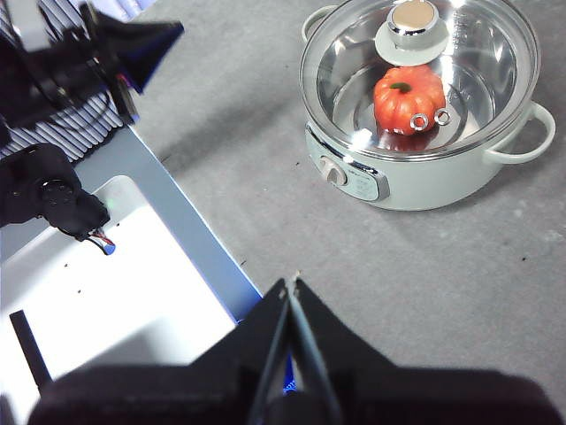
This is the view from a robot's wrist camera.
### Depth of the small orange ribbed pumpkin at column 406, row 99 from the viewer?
Around 44 centimetres

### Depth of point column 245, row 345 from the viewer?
Around 9 centimetres

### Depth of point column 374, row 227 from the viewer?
Around 50 centimetres

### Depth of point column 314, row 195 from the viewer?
Around 54 centimetres

